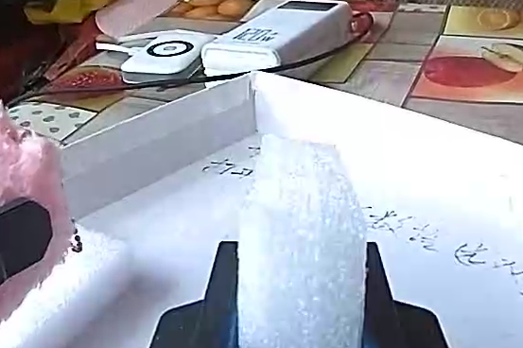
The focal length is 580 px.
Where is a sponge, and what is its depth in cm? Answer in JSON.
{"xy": [301, 285], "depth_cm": 8.9}
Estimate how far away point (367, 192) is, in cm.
30.3
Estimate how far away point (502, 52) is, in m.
0.49
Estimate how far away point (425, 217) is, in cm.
27.9
